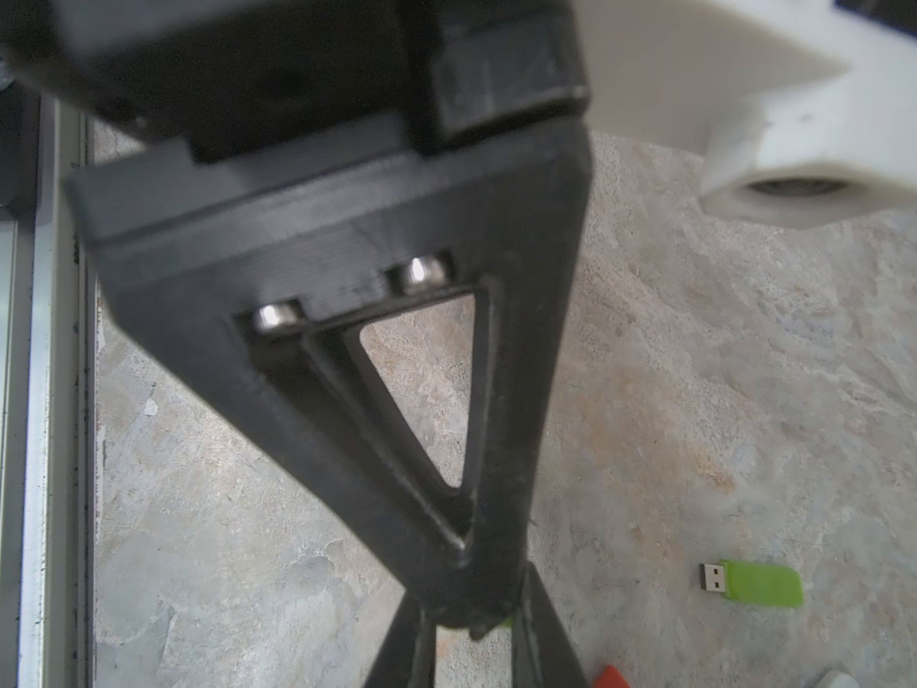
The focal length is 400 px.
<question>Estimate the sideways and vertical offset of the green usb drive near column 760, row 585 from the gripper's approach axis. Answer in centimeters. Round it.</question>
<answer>Go 15 cm right and 11 cm down.</answer>
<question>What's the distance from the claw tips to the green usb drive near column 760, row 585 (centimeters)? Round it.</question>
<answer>20 cm, roughly.</answer>
